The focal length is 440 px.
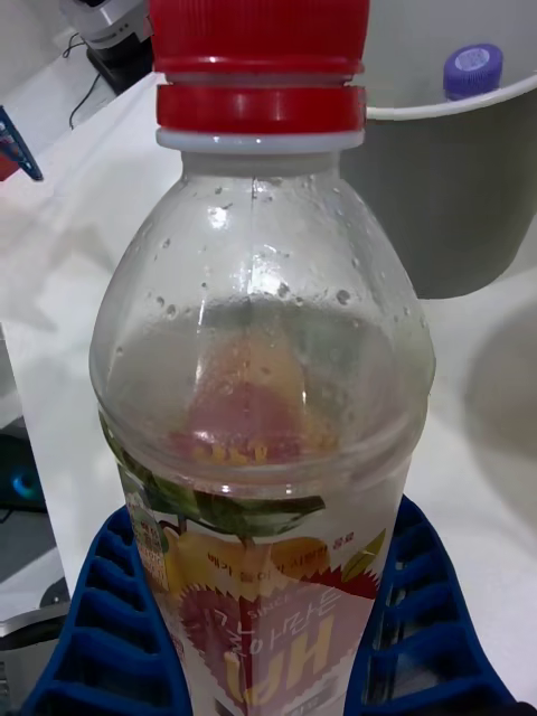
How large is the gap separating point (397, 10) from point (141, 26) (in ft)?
7.058

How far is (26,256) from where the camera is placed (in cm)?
64.8

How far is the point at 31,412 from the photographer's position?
0.521m

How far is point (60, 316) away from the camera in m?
0.574

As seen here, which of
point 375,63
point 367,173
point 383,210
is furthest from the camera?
point 375,63

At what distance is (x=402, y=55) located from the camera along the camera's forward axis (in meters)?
0.344

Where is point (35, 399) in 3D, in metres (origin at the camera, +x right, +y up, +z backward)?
(-0.276, -0.047, -0.528)

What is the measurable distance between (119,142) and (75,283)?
26.7 cm

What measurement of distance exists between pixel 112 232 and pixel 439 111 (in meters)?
0.504

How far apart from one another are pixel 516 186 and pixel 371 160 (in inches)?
3.73

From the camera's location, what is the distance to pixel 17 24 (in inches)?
97.02

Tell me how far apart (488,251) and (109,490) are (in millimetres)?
413

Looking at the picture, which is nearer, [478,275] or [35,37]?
[478,275]

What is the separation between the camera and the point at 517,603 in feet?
1.013

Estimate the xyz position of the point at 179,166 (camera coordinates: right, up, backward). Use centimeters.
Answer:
(-12.0, 27.9, -62.5)

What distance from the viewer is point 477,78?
283 millimetres

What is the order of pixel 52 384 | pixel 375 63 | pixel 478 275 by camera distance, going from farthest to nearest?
pixel 52 384, pixel 478 275, pixel 375 63

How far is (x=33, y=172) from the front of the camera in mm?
332

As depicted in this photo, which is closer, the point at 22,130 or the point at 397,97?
the point at 397,97

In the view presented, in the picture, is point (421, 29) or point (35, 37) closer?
point (421, 29)

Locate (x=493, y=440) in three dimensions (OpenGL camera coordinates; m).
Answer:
(0.187, -0.064, -0.354)

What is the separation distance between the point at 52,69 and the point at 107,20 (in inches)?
38.64

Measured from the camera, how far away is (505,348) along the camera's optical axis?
379 mm
